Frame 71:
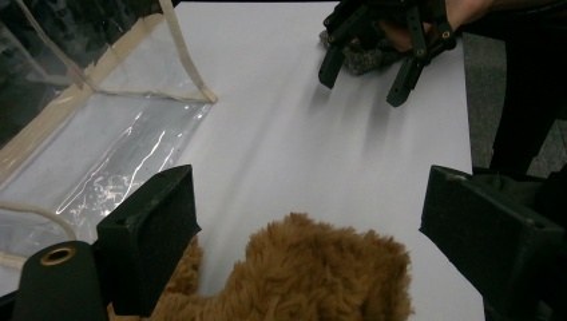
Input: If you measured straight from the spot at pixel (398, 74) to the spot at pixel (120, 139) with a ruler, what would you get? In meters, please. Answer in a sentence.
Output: The segment joining the spot at pixel (398, 74) and the spot at pixel (120, 139) has a length of 0.327 metres.
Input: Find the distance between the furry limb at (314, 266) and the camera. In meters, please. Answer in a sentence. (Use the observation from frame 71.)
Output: From the look of it, the furry limb at (314, 266) is 0.134 metres from the camera.
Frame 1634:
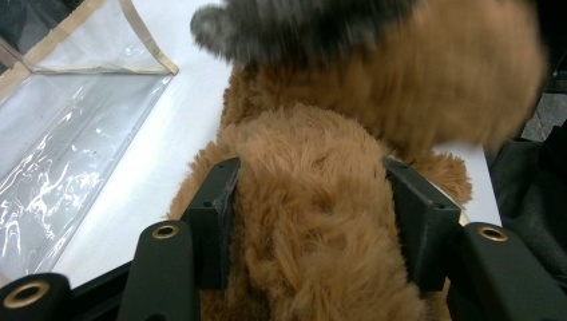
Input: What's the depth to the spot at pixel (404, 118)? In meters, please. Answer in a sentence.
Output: The spot at pixel (404, 118) sits 0.140 metres from the camera.
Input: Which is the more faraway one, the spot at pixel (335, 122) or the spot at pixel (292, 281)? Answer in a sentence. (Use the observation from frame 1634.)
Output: Comparing the spot at pixel (292, 281) and the spot at pixel (335, 122), the more distant object is the spot at pixel (335, 122).
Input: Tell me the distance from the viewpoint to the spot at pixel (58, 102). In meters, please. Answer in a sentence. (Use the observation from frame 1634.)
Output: The spot at pixel (58, 102) is at a depth of 0.322 metres.
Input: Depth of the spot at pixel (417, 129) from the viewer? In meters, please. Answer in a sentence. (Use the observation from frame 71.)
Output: The range from the camera to the spot at pixel (417, 129) is 0.310 metres.
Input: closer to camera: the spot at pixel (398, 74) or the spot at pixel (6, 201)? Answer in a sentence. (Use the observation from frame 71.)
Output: Of the spot at pixel (398, 74) and the spot at pixel (6, 201), the camera is closer to the spot at pixel (398, 74).
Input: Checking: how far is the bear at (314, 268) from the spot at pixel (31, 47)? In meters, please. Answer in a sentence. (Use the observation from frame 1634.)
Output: The Euclidean distance from the bear at (314, 268) to the spot at pixel (31, 47) measures 0.443 metres.
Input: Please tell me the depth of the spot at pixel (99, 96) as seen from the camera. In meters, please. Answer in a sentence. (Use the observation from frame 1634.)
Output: Seen from the camera, the spot at pixel (99, 96) lies at a depth of 0.319 metres.
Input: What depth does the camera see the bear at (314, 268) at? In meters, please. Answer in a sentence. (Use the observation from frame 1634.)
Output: The distance from the camera to the bear at (314, 268) is 0.075 metres.
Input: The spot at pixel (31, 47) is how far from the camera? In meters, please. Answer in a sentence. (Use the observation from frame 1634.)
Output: From the lens, the spot at pixel (31, 47) is about 0.345 metres away.
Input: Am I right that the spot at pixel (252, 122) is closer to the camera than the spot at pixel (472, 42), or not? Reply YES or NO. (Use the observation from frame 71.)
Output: YES
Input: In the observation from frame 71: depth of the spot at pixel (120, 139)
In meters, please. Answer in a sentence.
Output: From where the picture was taken, the spot at pixel (120, 139) is about 0.361 metres away.
